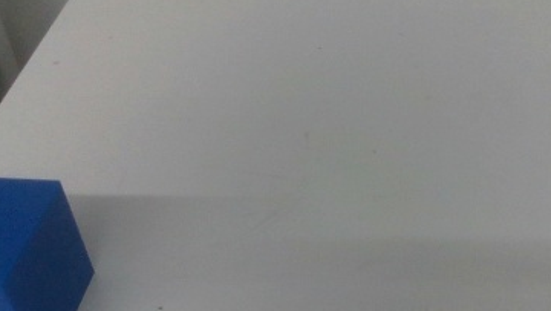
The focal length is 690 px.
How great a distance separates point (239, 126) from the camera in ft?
1.159

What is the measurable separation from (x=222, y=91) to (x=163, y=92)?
0.105ft

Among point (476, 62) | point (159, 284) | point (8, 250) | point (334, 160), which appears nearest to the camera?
point (8, 250)

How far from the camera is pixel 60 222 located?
0.823ft

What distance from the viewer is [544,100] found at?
0.350m

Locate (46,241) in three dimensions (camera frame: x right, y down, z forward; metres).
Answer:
(-0.076, 0.029, 0.241)

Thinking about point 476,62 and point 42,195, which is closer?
point 42,195

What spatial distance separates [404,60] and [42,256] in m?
0.233

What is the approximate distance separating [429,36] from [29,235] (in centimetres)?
26.8

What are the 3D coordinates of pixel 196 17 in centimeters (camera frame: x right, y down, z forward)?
(-4.9, -8.7, 45.2)

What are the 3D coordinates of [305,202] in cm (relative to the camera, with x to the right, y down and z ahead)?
(1.3, 2.1, 30.3)

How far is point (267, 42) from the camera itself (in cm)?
42.2

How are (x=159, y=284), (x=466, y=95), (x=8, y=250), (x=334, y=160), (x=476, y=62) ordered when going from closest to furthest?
(x=8, y=250), (x=159, y=284), (x=334, y=160), (x=466, y=95), (x=476, y=62)

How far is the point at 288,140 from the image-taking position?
0.342m

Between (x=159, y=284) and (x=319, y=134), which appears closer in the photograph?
(x=159, y=284)

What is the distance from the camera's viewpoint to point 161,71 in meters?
0.402

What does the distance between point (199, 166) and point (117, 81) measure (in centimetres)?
9.5

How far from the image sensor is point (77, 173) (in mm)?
332

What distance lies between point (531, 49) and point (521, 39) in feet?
0.044

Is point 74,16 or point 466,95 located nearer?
point 466,95

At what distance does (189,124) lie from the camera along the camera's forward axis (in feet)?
1.174

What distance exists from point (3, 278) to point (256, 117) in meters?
0.168

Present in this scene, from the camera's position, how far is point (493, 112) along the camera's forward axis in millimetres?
345
